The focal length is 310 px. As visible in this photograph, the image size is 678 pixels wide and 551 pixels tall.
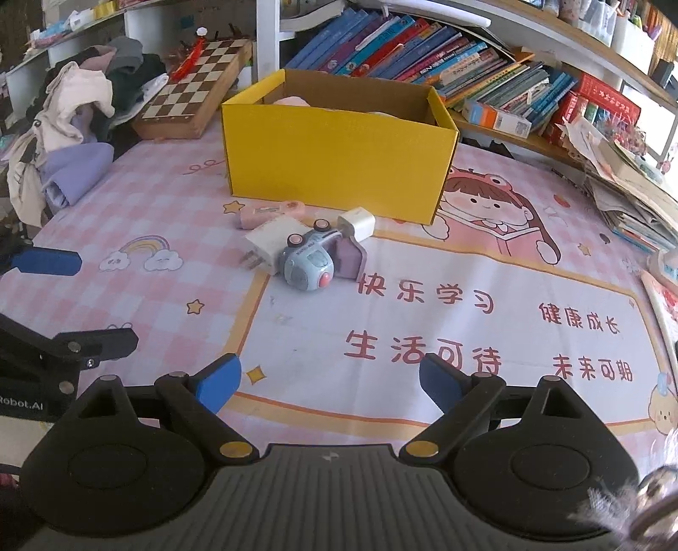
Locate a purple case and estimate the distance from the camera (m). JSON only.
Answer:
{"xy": [350, 259], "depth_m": 0.262}

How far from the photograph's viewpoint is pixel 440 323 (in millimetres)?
257

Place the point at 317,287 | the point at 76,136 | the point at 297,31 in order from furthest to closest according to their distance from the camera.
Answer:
the point at 297,31
the point at 76,136
the point at 317,287

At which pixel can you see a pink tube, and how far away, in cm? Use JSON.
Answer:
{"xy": [271, 211], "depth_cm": 31.5}

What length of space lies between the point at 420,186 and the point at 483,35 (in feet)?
1.584

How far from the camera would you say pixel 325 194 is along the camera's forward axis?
0.339 meters

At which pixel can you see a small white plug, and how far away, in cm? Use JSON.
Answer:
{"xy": [357, 221], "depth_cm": 29.9}

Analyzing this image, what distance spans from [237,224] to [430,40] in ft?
1.772

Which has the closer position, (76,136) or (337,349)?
(337,349)

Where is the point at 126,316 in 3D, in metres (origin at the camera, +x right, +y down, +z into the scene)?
(-0.179, 0.031, 0.241)

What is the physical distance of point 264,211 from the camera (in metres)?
0.316

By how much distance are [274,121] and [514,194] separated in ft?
1.238

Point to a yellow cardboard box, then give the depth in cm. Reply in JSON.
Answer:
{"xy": [339, 161], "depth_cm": 30.6}

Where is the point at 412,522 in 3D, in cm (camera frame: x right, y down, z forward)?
(1.3, 3.8, 3.8)

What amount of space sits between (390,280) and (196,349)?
178mm

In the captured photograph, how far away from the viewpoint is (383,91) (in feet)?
1.361

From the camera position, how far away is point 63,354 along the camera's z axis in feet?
0.327

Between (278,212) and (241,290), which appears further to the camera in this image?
(278,212)

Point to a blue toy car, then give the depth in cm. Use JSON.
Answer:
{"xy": [307, 263], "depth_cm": 24.6}

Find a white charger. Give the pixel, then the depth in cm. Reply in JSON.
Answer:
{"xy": [267, 244], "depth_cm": 27.0}

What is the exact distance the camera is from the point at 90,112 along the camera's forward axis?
386 mm

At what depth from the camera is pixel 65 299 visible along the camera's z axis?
246mm

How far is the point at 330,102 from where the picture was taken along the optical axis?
442mm
